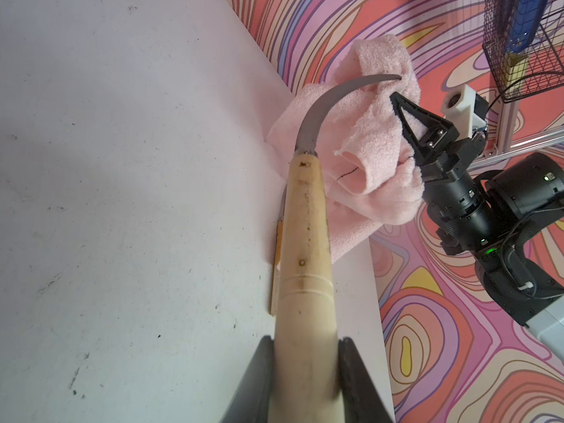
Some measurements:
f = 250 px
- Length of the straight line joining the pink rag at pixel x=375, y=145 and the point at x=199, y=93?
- 215 mm
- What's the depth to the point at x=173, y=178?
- 250 mm
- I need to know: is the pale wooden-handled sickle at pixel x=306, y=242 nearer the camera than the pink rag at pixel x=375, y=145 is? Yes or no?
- Yes
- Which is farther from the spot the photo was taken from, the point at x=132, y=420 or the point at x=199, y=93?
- The point at x=199, y=93
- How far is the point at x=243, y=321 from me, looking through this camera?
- 280 mm
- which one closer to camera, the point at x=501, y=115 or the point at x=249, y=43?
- The point at x=249, y=43
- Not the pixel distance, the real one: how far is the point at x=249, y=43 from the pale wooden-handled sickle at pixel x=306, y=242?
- 448 mm
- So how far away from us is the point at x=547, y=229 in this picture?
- 614 mm
